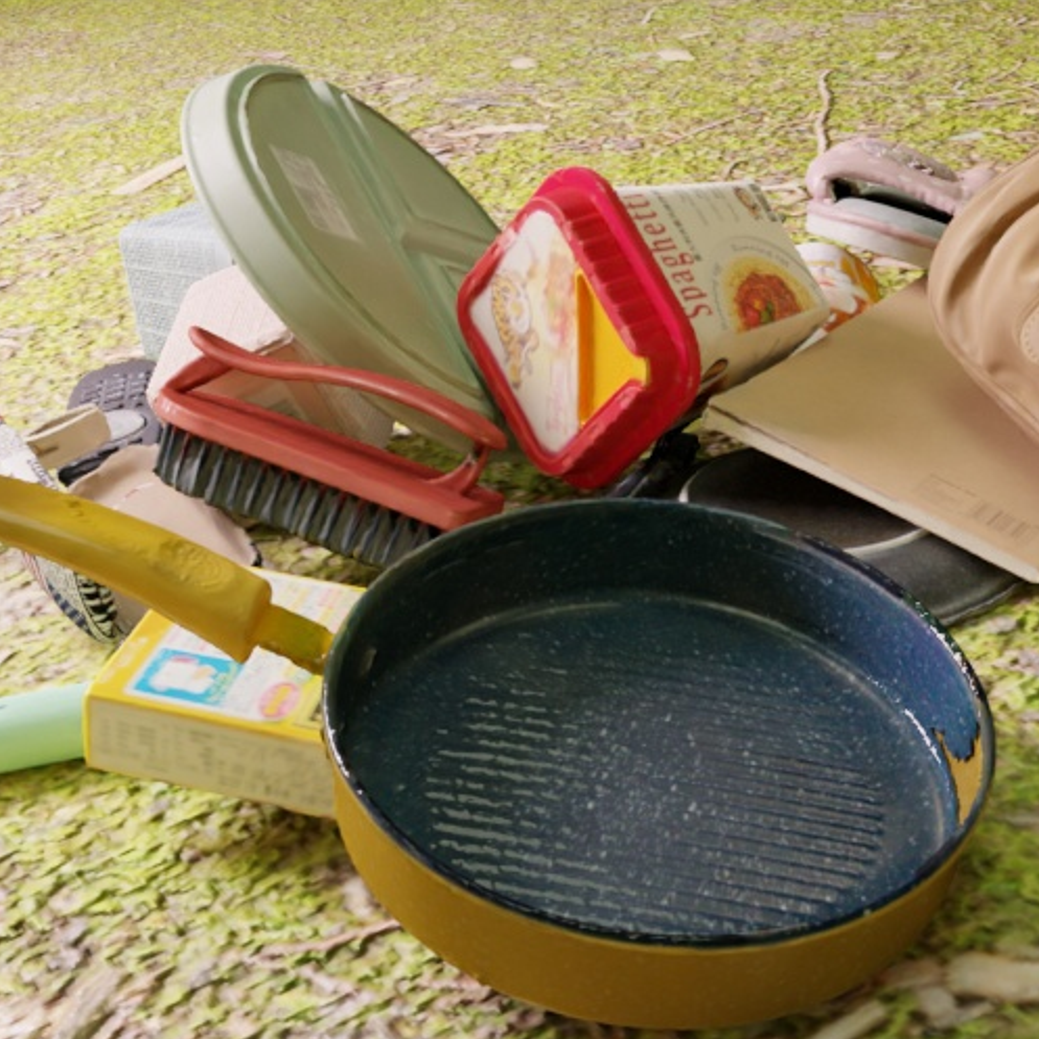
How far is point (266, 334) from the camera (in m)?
0.820
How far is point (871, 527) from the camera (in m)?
0.763
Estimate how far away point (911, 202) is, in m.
0.997
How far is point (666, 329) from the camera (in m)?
0.774
